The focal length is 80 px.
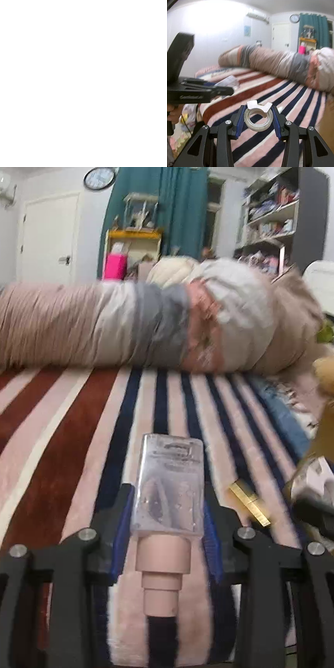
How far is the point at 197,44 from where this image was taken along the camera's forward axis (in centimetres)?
155.4

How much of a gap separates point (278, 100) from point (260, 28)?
10.356 ft

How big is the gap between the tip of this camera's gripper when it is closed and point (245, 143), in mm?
150

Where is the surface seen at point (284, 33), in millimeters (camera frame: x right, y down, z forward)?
(1349, -2108, 2543)

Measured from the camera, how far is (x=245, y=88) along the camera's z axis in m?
0.48

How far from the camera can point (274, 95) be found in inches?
16.59

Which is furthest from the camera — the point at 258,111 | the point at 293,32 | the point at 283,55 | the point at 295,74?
the point at 293,32

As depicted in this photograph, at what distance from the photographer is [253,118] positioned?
0.28 meters

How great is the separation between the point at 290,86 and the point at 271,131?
1.320 ft

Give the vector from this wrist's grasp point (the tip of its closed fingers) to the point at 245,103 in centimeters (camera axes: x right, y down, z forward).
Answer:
(-3.6, 5.0, 23.5)

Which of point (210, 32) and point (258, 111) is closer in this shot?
point (258, 111)

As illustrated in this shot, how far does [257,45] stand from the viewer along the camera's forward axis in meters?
2.37

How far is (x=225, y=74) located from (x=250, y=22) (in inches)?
102.89

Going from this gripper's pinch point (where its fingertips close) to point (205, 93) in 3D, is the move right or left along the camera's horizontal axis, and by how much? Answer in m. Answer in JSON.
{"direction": "left", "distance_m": 0.071}

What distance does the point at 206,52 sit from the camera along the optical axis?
5.932ft

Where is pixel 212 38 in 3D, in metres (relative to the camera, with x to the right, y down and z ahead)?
(-1.087, -1.251, 1.762)

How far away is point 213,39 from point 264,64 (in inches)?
76.34

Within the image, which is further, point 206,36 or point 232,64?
point 206,36

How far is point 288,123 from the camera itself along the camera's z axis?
0.07 m

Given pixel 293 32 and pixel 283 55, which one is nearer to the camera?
pixel 283 55

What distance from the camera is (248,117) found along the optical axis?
4.04 inches

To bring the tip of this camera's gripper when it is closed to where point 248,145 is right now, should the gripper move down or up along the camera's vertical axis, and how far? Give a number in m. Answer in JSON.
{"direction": "down", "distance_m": 0.138}

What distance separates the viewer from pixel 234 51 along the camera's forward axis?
2.753ft

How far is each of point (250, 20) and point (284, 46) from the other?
1.71 m

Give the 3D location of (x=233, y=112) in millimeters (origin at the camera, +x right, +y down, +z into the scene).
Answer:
(-70, 118, 307)

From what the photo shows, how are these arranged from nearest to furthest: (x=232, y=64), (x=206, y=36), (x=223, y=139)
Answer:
(x=223, y=139) → (x=232, y=64) → (x=206, y=36)

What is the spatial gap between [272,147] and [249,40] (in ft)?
9.55
